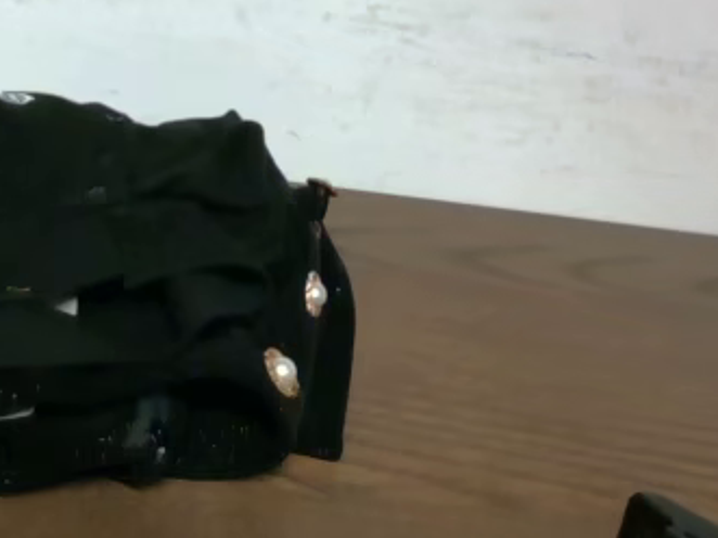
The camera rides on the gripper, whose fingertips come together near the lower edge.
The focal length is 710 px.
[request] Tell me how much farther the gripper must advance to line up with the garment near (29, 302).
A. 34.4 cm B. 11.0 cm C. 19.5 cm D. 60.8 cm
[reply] C
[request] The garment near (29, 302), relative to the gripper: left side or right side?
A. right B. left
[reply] B
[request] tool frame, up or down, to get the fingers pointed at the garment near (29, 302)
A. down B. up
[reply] A
